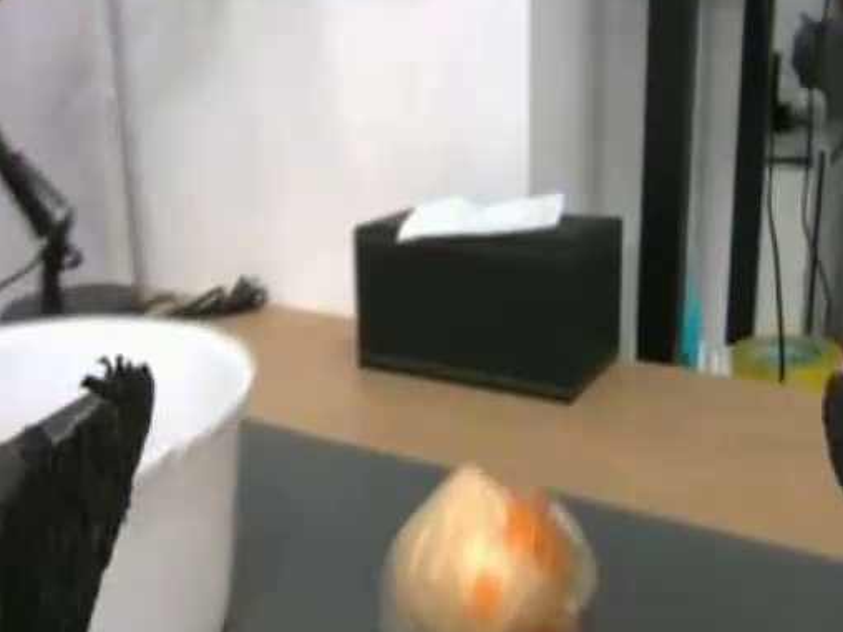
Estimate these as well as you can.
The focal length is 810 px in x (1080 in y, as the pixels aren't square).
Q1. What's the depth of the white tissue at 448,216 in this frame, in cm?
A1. 66.5

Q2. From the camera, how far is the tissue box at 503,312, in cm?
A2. 64.1

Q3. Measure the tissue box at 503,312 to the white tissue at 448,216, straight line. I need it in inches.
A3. 3.1

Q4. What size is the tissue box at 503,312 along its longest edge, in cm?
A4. 22.3

